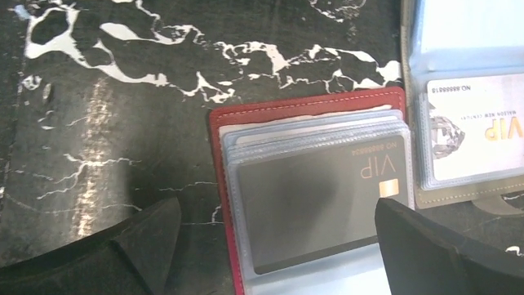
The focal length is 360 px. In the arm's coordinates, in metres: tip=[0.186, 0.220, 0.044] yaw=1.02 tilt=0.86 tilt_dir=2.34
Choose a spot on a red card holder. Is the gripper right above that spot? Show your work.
Red card holder: pixel (267, 111)
Going straight down, the gripper lands at: (255, 196)
Offset right in the picture: about 0.007 m
Offset up in the picture: about 0.040 m
Picture right, in the arm's axes = (cos(yaw), sin(yaw)) = (cos(1.02), sin(1.02)) = (0.523, 0.852)
Picture up, in the arm's axes = (-sin(yaw), cos(yaw)) = (-0.852, 0.523)
Move = offset right * picture right + offset up * picture up = 0.007 * (0.523, 0.852) + 0.040 * (-0.852, 0.523) = (-0.030, 0.027) m
Target = tip + move = (0.186, 0.220) + (-0.030, 0.027) = (0.156, 0.247) m
Distance to move = sqrt((-0.030)^2 + 0.027^2) = 0.040 m
Lined up (within 0.02 m)? 0.040 >= 0.02, so no
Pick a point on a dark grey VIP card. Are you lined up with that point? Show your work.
Dark grey VIP card: pixel (310, 192)
Going straight down, the gripper lands at: (255, 196)
Offset right in the picture: about 0.026 m
Offset up in the picture: about 0.001 m
Picture right, in the arm's axes = (cos(yaw), sin(yaw)) = (cos(1.02), sin(1.02)) = (0.523, 0.852)
Picture up, in the arm's axes = (-sin(yaw), cos(yaw)) = (-0.852, 0.523)
Move = offset right * picture right + offset up * picture up = 0.026 * (0.523, 0.852) + 0.001 * (-0.852, 0.523) = (0.013, 0.023) m
Target = tip + move = (0.186, 0.220) + (0.013, 0.023) = (0.199, 0.243) m
Distance to move = sqrt(0.013^2 + 0.023^2) = 0.026 m
Lined up (within 0.02 m)? 0.026 >= 0.02, so no
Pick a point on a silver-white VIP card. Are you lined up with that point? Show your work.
Silver-white VIP card: pixel (493, 113)
Going straight down, the gripper lands at: (255, 196)
Offset right in the picture: about 0.136 m
Offset up in the picture: about 0.040 m
Picture right, in the arm's axes = (cos(yaw), sin(yaw)) = (cos(1.02), sin(1.02)) = (0.523, 0.852)
Picture up, in the arm's axes = (-sin(yaw), cos(yaw)) = (-0.852, 0.523)
Move = offset right * picture right + offset up * picture up = 0.136 * (0.523, 0.852) + 0.040 * (-0.852, 0.523) = (0.037, 0.137) m
Target = tip + move = (0.186, 0.220) + (0.037, 0.137) = (0.223, 0.357) m
Distance to move = sqrt(0.037^2 + 0.137^2) = 0.142 m
Lined up (within 0.02 m)? 0.142 >= 0.02, so no
